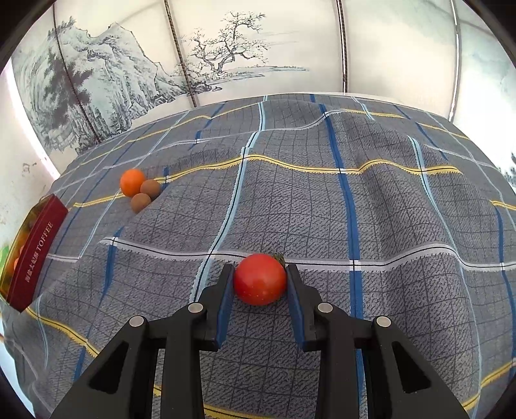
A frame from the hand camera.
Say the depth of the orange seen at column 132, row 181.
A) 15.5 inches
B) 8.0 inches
B) 8.0 inches
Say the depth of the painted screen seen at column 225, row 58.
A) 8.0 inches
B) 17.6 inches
B) 17.6 inches
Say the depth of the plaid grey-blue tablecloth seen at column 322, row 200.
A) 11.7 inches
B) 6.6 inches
B) 6.6 inches
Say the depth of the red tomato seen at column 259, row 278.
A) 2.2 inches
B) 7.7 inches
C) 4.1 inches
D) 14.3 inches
C) 4.1 inches
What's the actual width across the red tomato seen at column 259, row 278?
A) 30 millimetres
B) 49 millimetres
A) 30 millimetres
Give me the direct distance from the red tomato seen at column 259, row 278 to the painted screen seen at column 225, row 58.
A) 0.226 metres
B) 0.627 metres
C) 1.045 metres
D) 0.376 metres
B) 0.627 metres
